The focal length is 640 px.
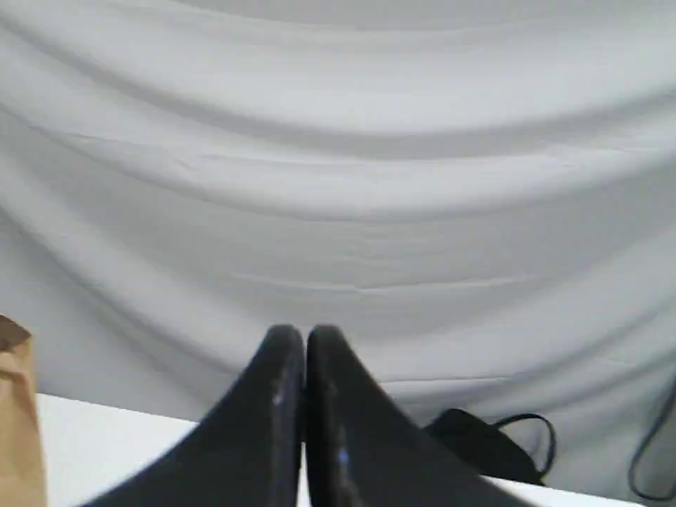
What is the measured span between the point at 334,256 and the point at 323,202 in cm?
11.4

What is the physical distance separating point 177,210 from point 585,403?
87.9cm

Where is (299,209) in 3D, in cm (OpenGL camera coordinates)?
(-6.6, 7.6, -110.2)

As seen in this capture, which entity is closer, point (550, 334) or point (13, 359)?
point (13, 359)

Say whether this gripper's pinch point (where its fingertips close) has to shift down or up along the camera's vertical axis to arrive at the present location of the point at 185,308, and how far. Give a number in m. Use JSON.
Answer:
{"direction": "down", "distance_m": 0.083}

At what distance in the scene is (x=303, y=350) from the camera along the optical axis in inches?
4.16

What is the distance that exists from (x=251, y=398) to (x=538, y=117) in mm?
979

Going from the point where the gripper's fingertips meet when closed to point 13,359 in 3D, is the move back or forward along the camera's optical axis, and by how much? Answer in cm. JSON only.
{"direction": "forward", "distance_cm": 20.2}

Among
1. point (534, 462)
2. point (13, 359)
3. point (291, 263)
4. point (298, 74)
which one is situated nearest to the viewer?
point (13, 359)

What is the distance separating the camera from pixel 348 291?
3.928ft

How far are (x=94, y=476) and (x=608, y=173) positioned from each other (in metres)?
0.847

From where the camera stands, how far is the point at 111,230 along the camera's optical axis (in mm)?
1172

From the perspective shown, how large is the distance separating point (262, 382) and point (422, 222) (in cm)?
101.8

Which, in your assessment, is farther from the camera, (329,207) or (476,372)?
(476,372)

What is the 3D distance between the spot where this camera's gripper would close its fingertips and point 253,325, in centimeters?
114.6

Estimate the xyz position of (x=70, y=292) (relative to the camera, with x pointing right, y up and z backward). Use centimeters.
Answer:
(-52.0, -7.6, -122.9)

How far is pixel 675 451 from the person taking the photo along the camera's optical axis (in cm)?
124.1

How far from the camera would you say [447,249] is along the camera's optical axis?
1.128 metres

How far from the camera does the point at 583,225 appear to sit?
43.25 inches

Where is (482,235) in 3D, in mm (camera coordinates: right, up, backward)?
(245, 31, -1109)

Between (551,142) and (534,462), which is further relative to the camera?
(534,462)

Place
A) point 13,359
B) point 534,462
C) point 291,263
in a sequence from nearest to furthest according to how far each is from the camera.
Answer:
point 13,359 → point 291,263 → point 534,462

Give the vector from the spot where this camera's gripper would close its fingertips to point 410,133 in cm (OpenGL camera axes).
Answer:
(12.2, 21.4, -89.6)

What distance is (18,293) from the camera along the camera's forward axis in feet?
4.047

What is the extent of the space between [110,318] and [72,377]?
16.4 centimetres

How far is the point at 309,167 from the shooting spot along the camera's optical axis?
107.1 centimetres

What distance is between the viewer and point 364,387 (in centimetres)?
9.3
